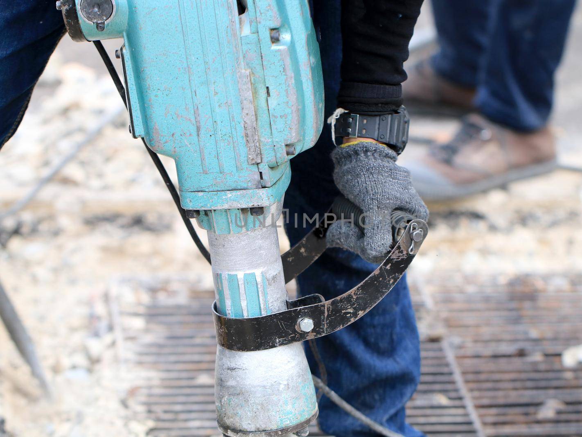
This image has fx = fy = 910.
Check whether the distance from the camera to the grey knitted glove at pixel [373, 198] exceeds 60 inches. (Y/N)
N.
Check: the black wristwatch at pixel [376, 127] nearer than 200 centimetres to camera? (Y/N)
Y.
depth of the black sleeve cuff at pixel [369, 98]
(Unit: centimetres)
93.8
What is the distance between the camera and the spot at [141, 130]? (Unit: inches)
33.4
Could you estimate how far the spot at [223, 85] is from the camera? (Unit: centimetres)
82.8
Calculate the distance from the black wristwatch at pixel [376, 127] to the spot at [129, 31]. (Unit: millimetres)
272
